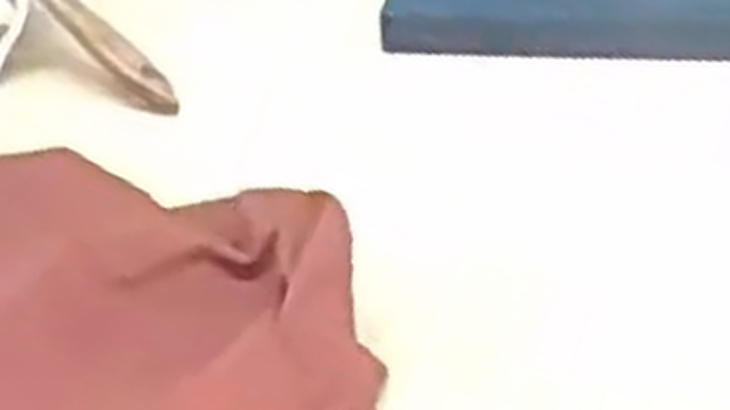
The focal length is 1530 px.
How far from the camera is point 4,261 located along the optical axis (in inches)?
24.70

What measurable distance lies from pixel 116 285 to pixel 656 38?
0.309 m

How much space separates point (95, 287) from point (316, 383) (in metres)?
0.116

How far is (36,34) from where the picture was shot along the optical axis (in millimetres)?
805

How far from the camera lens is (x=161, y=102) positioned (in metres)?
0.760

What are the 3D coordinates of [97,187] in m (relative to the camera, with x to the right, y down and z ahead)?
(-0.118, -0.008, 0.693)

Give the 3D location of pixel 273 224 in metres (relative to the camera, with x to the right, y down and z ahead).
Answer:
(-0.036, 0.008, 0.611)

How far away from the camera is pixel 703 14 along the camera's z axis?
29.92 inches

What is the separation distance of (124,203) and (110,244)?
0.146 ft

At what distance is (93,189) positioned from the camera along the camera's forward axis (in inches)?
27.20

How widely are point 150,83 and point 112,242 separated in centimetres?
14.9

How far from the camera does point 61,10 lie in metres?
0.768

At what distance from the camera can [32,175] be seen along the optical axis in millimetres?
716

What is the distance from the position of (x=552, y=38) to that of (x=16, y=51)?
0.899 feet

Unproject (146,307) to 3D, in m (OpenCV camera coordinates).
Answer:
(-0.082, 0.039, 0.586)

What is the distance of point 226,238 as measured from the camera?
0.615 m

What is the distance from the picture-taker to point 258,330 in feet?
1.763

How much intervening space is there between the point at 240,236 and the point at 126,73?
183 millimetres
